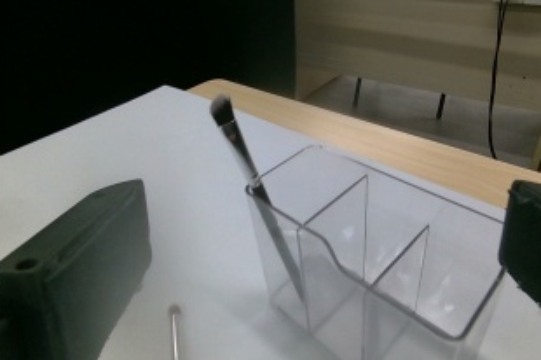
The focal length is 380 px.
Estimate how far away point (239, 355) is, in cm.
23.7
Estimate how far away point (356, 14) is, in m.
1.504
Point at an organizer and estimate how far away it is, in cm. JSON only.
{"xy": [388, 324], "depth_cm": 17.2}
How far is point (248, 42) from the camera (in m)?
1.195
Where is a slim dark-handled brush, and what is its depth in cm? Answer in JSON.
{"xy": [220, 107], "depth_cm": 18.7}
